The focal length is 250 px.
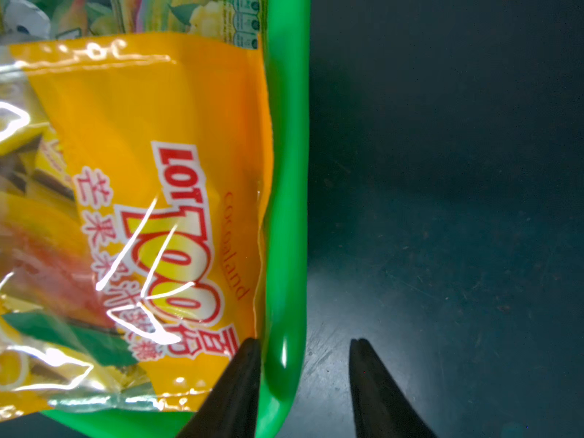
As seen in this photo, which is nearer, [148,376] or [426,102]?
[148,376]

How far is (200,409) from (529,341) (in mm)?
190

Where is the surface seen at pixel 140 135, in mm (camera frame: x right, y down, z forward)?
(-51, -26, 82)

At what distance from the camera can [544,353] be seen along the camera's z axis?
0.481 ft

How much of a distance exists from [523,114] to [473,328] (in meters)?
0.127

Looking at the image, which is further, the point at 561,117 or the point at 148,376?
the point at 561,117

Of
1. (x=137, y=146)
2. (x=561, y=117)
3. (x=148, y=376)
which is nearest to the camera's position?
(x=137, y=146)

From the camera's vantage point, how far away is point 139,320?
104mm

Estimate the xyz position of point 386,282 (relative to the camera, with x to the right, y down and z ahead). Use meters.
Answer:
(0.067, 0.042, 0.175)

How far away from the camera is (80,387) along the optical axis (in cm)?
11.1

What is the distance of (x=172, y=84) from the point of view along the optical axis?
80mm

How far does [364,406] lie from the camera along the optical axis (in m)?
0.074

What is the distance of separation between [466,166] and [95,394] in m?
0.230

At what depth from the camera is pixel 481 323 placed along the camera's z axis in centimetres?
15.7

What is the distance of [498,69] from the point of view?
5.87 inches

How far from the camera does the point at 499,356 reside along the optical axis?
15.4 cm

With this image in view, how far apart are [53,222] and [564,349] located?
264 mm
